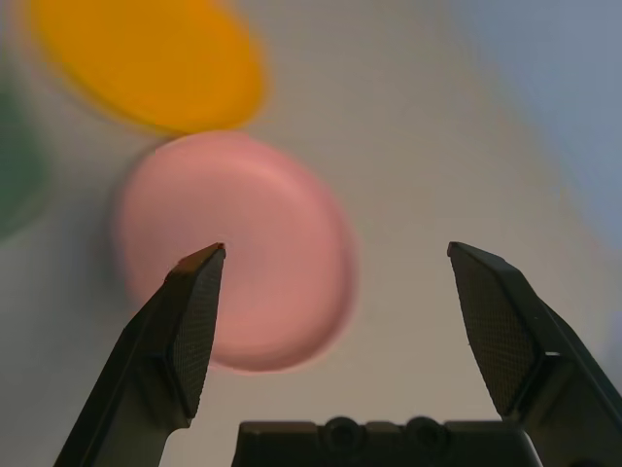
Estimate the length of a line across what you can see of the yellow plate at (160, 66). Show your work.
Real span ≈ 17.1 cm
Opposite edges: (63, 66), (260, 66)
Span in pixels = 260 − 63 = 197 px
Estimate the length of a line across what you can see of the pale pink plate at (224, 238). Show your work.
Real span ≈ 19.5 cm
Opposite edges: (137, 168), (340, 331)
Span in pixels = √((340 − 137)² + (331 − 168)²) = 260 px
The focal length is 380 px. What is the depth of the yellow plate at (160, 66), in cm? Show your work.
Depth = focal length × real span ÷ span in pixels = 380 × 17.1 ÷ 197 = 33.0 cm
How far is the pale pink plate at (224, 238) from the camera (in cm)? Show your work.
Depth = focal length × real span ÷ span in pixels = 380 × 19.5 ÷ 260 = 28.5 cm
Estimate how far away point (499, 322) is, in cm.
9.4
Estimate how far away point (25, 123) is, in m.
0.247
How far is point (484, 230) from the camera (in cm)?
52.1
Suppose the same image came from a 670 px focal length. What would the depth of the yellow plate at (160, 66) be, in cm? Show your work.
Depth = focal length × real span ÷ span in pixels = 670 × 17.1 ÷ 197 = 58.2 cm
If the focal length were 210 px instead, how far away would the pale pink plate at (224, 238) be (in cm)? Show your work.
Depth = focal length × real span ÷ span in pixels = 210 × 19.5 ÷ 260 = 15.8 cm
